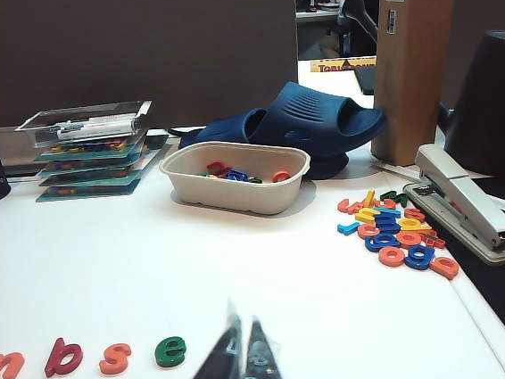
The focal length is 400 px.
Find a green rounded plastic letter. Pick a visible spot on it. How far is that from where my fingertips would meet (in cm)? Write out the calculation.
Where the fingertips would meet: at (244, 328), depth ~ 9.6 cm
Green rounded plastic letter: at (169, 350), depth ~ 30.4 cm
Forward = object depth - fingertip depth = 30.4 - 9.6 = 20.8 cm
Right of the fingertips ~ -7.5 cm
Down from the fingertips ~ 9.7 cm
Total distance = sqrt(forward**2 + right**2 + down**2) = sqrt(20.8**2 + (-7.5)**2 + 9.7**2) = 24.1 cm
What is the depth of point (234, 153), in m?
0.57
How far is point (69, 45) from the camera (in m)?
0.67
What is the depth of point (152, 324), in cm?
33.5
